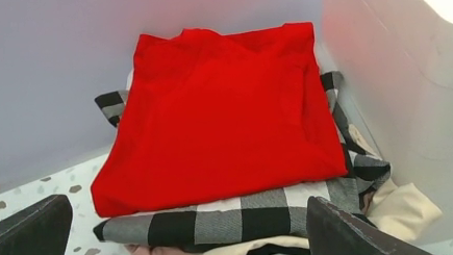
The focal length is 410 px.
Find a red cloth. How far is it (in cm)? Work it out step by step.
Pixel: (227, 119)
Edges: (118, 128), (323, 94)
Size in the image = sqrt((323 - 118)^2 + (128 - 94)^2) = 208 px
Real size ≈ 23.7 cm
Distance = focal length * real size / size in the image = 410 * 23.7 / 208 = 46.7 cm
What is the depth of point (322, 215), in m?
0.130
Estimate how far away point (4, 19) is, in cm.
49.2
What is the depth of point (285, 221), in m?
0.338
